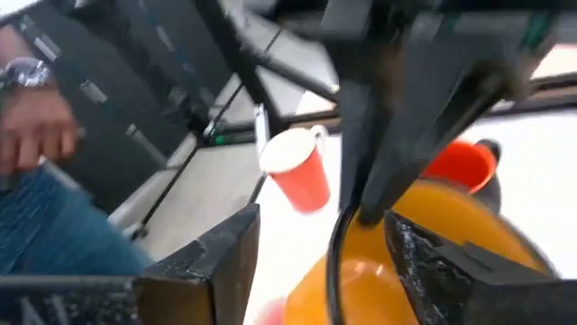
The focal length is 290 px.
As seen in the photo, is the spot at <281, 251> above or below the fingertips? below
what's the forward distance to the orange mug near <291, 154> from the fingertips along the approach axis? 32.9 cm
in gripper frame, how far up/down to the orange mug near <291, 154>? down: 8.8 cm
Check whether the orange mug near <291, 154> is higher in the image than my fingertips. yes
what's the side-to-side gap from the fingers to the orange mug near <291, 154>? left: 0.8 cm
